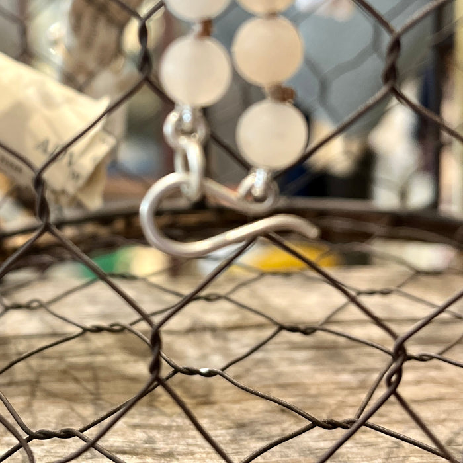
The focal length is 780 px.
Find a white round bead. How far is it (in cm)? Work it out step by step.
Location: (272, 134)
Opposite edges: (236, 134), (307, 134)
Span in the image = 307 - 236 = 71 px
Actual span ≈ 1.0 cm
Depth = focal length · actual span / span in the image = 780 · 1.0 / 71 = 11.0 cm
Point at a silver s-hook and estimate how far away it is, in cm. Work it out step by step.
Location: (221, 237)
Opposite edges: (139, 212), (317, 228)
Span in the image = √((317 - 139)² + (228 - 212)²) = 179 px
Actual span ≈ 2.3 cm
Depth = focal length · actual span / span in the image = 780 · 2.3 / 179 = 10.0 cm
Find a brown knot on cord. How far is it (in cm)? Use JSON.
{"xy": [280, 93], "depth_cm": 11.5}
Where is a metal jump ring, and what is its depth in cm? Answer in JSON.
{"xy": [190, 167], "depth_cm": 10.1}
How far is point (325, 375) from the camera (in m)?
0.128
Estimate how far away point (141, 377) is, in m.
0.128
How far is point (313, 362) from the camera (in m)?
0.134
